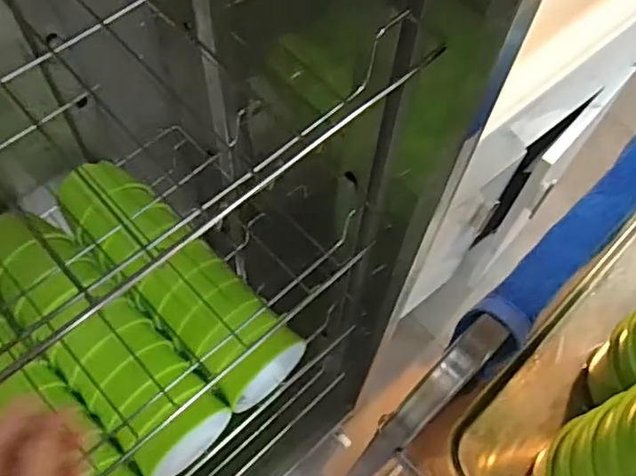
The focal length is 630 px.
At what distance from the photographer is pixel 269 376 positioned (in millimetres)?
758

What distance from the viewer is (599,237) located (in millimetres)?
484

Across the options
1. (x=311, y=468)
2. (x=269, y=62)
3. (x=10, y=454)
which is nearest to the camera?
(x=10, y=454)

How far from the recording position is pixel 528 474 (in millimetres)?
547

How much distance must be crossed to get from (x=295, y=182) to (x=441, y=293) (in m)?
0.524

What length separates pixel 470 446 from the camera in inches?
22.02

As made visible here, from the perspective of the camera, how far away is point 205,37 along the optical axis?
0.641 metres

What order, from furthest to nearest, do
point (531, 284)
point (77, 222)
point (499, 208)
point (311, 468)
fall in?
point (311, 468) > point (499, 208) > point (77, 222) > point (531, 284)

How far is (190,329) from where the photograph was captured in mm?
680

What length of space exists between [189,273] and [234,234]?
0.421 feet

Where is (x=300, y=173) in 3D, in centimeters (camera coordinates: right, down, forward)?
(-2.4, -8.6, 84.2)

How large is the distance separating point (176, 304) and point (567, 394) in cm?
41.4

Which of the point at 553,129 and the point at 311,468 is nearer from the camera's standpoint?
the point at 553,129

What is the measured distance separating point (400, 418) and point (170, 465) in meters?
0.320

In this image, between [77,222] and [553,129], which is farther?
[553,129]

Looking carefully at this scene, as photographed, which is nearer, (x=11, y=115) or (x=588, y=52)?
(x=11, y=115)

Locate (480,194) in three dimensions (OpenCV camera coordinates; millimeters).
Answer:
(239, -63, 929)

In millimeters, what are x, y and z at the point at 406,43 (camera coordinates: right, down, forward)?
(60, -131, 425)

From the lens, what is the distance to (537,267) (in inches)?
18.32

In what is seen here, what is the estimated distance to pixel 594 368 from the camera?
58.0 cm

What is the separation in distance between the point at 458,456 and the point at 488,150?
1.513 feet

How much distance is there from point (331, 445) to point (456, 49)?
949 mm

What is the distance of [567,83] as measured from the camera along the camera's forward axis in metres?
0.764
